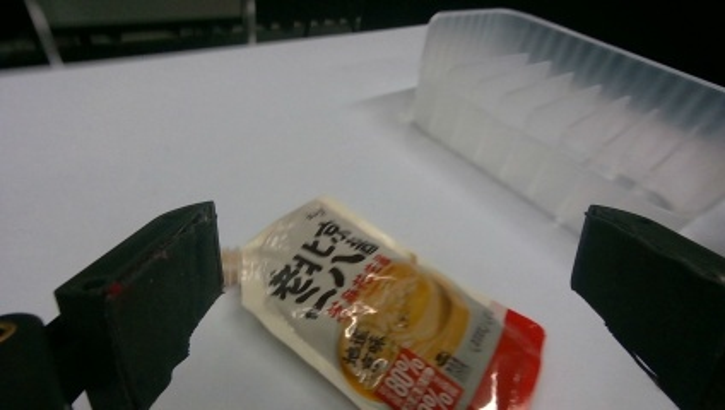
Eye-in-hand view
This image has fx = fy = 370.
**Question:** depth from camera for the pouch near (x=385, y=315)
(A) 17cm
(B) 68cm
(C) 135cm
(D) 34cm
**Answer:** A

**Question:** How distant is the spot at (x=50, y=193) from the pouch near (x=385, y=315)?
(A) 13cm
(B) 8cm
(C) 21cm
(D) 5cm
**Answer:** C

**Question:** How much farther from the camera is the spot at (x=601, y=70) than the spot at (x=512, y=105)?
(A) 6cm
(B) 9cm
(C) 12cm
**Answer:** A

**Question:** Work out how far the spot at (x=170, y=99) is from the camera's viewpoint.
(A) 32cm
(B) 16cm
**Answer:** A

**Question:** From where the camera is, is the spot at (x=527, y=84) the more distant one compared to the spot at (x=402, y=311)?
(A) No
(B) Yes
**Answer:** B

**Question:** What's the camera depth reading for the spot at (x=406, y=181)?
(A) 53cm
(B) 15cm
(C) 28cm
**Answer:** C

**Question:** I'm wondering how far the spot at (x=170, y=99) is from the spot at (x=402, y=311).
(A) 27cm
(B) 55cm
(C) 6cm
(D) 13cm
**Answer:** A

